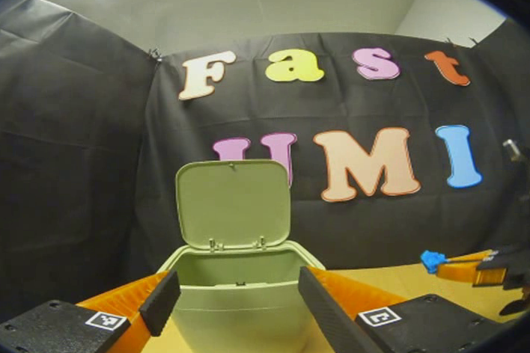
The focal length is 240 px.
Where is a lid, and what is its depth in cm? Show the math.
Pixel: (233, 200)
Edge pixels: (177, 207), (290, 202)
Size in pixels = √((290 - 177)² + (207 - 202)²) = 113 px
Actual size ≈ 19.6 cm
Distance from the camera = focal length × actual size / size in pixels = 240 × 19.6 / 113 = 41.6 cm
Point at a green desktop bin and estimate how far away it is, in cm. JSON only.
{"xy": [240, 312], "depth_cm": 23.2}
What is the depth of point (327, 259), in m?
0.759
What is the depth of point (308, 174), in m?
0.773
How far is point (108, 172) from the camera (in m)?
0.786
